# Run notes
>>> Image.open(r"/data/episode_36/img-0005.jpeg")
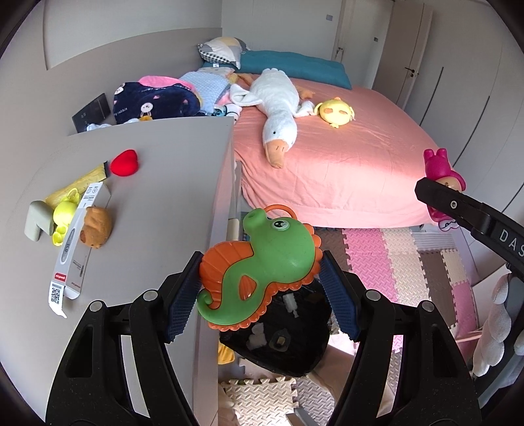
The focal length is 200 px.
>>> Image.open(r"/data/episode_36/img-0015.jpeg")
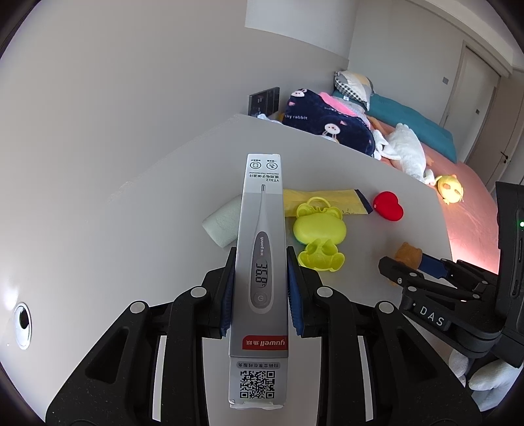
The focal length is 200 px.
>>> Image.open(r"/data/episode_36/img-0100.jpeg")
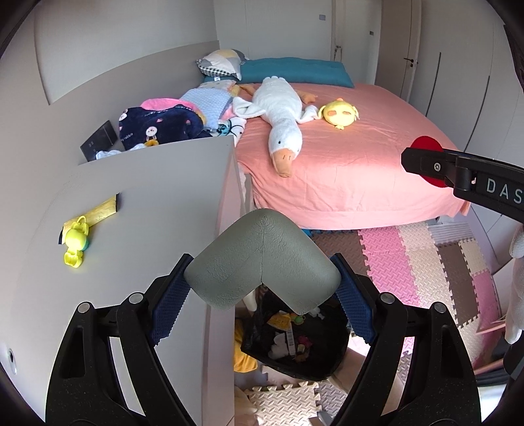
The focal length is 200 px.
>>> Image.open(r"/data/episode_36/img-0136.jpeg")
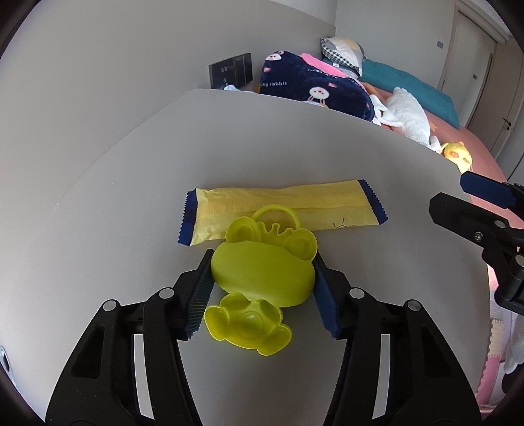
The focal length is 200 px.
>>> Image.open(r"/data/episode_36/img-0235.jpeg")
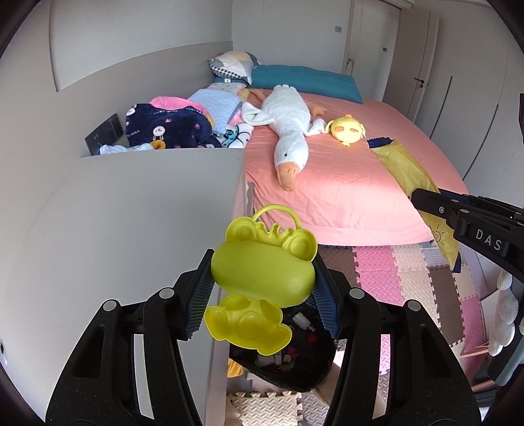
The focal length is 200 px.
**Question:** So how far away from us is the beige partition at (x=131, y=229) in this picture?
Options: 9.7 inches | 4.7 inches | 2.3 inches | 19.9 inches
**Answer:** 9.7 inches

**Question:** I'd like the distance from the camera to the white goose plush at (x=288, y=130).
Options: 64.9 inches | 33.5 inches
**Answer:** 33.5 inches

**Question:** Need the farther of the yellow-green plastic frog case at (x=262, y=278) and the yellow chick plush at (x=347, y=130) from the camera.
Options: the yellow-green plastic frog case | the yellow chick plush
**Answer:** the yellow chick plush

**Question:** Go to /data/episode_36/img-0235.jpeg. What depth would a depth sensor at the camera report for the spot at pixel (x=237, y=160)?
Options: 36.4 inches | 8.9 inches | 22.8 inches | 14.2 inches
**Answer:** 14.2 inches

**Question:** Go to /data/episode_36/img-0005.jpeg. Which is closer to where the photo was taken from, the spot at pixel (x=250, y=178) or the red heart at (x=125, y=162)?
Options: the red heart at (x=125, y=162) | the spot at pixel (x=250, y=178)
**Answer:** the red heart at (x=125, y=162)

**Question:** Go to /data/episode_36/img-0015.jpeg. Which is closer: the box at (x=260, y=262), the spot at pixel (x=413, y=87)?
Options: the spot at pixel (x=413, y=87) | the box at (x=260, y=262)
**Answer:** the box at (x=260, y=262)

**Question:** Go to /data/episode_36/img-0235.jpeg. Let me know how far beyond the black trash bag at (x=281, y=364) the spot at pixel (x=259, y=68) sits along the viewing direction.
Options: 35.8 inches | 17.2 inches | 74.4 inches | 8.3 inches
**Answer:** 35.8 inches

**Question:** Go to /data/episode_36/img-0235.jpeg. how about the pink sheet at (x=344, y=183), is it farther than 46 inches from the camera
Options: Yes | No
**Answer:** No

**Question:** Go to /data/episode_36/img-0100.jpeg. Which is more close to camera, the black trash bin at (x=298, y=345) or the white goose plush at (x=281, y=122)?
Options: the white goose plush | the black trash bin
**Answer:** the black trash bin

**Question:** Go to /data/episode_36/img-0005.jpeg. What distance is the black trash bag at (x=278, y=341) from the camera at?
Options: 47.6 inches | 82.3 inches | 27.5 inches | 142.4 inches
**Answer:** 27.5 inches

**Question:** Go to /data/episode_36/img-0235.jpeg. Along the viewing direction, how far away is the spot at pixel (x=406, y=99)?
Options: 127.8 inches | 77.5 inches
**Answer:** 77.5 inches

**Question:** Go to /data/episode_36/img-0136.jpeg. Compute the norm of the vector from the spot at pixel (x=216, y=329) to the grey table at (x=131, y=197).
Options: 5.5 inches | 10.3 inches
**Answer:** 5.5 inches

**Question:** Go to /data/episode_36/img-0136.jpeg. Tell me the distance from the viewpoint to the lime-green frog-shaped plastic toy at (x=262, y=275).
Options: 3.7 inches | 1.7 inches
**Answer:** 3.7 inches

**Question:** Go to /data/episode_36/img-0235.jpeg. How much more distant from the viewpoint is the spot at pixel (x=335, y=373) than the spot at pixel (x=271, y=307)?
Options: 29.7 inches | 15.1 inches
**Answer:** 15.1 inches

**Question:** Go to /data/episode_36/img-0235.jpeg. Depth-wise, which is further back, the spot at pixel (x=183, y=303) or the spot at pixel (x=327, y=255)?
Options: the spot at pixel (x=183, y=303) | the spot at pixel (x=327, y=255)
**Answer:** the spot at pixel (x=327, y=255)

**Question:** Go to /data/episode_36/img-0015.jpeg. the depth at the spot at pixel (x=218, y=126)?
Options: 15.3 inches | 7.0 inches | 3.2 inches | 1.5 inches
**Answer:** 15.3 inches

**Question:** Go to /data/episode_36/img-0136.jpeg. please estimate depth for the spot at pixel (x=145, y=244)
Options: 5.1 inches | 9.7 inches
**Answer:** 5.1 inches

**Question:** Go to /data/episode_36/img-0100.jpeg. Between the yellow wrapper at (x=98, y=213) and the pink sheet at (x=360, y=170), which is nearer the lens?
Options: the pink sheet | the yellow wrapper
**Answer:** the yellow wrapper

